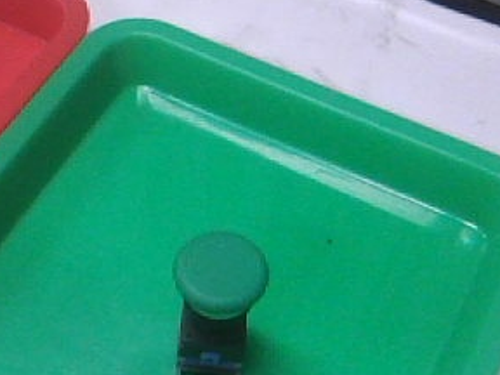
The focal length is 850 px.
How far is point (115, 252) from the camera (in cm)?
42.7
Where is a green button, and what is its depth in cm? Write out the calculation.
Position in the image: (219, 266)
Opposite edges: (188, 305), (251, 242)
Size in the image = sqrt((251 - 188)^2 + (305 - 242)^2) = 89 px
Actual size: about 3.7 cm
Depth = focal length * actual size / size in the image = 850 * 3.7 / 89 = 35.3 cm
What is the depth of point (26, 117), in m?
0.43
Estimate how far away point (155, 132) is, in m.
0.47
